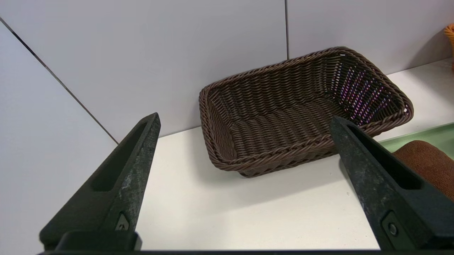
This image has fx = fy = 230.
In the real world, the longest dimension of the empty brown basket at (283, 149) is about 30cm.
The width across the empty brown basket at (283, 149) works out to 19cm.
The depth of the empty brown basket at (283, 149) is 31cm.
